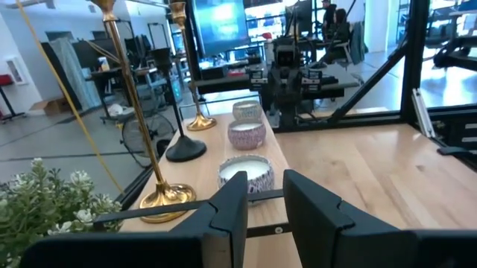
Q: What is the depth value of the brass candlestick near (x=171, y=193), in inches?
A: 10.7
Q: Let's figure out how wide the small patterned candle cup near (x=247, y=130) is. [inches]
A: 2.3
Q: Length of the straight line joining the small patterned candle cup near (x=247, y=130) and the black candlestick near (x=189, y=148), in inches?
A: 3.9
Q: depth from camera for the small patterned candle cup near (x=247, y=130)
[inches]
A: 14.5
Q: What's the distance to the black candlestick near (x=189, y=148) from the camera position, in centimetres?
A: 38.8
